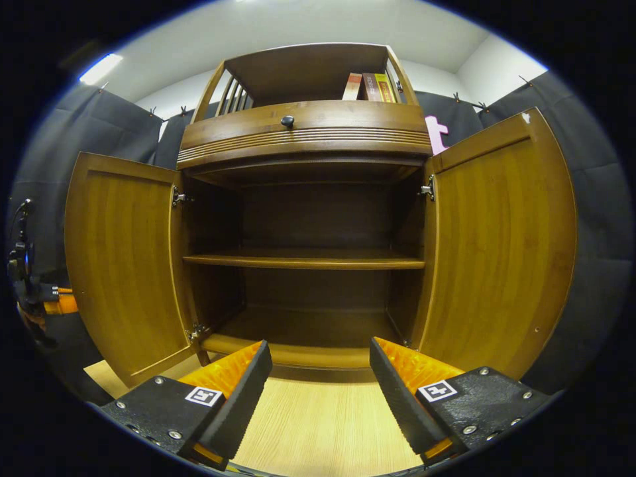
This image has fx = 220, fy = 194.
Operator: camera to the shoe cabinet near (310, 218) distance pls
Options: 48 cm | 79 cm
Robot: 79 cm
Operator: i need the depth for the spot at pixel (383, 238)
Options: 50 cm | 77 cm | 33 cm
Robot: 77 cm
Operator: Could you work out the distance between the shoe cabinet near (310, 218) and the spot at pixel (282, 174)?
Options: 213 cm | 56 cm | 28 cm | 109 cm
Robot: 28 cm
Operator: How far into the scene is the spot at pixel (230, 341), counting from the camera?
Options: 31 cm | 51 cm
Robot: 51 cm
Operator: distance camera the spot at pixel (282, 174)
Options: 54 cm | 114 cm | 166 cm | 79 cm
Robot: 54 cm
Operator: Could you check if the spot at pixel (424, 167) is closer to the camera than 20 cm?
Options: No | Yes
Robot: No
